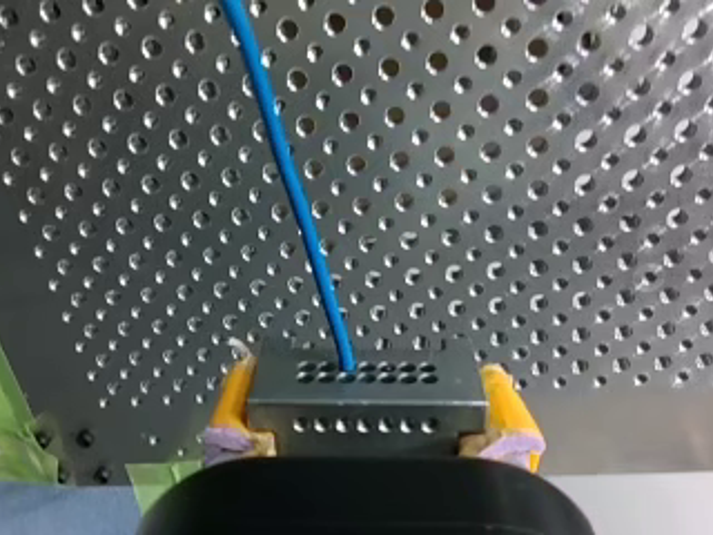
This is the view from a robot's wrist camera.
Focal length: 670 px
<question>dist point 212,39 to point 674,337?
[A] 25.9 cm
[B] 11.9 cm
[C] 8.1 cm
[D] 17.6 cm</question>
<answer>A</answer>
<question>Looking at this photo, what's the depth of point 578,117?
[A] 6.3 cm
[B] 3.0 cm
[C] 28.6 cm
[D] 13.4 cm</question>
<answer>C</answer>
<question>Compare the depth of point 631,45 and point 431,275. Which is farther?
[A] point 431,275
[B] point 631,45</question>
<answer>A</answer>
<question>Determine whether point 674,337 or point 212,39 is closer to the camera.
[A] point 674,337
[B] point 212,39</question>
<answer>B</answer>
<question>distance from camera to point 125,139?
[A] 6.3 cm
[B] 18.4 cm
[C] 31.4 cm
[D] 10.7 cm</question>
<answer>C</answer>
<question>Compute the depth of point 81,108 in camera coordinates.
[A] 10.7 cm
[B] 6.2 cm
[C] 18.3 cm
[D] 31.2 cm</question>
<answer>D</answer>
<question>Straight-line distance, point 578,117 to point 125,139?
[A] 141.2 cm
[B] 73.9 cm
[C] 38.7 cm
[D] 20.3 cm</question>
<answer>D</answer>
